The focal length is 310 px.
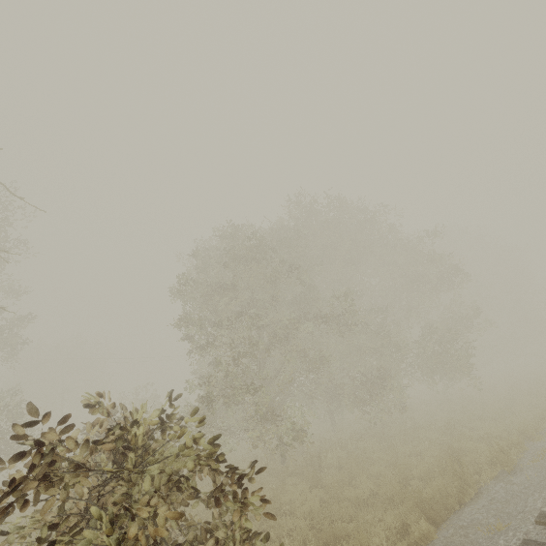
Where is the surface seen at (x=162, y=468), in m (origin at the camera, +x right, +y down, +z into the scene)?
(-1.57, 2.77, 4.37)

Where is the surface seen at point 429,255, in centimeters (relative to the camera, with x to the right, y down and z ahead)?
(966, -110, 1924)

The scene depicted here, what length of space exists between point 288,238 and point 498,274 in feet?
112

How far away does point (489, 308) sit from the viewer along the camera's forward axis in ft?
106

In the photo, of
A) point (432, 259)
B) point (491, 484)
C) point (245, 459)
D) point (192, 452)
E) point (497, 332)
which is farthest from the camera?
point (497, 332)

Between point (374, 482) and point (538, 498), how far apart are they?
14.4ft

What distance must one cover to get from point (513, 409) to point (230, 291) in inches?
539

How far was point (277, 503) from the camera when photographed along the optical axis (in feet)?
29.0

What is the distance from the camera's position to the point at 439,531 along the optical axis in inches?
226

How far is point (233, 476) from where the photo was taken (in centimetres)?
377

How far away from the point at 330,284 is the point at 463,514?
14395 millimetres

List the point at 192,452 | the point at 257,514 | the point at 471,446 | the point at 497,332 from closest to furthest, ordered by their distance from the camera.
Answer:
the point at 192,452
the point at 257,514
the point at 471,446
the point at 497,332

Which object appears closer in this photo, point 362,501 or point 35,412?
point 35,412

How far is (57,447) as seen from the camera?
341cm

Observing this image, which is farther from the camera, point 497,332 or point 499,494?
point 497,332

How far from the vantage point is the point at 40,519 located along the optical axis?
379 centimetres

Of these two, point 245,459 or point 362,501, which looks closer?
point 362,501

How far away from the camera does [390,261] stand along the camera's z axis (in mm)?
21926

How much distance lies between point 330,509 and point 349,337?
37.1 ft

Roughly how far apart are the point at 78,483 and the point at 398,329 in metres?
16.4
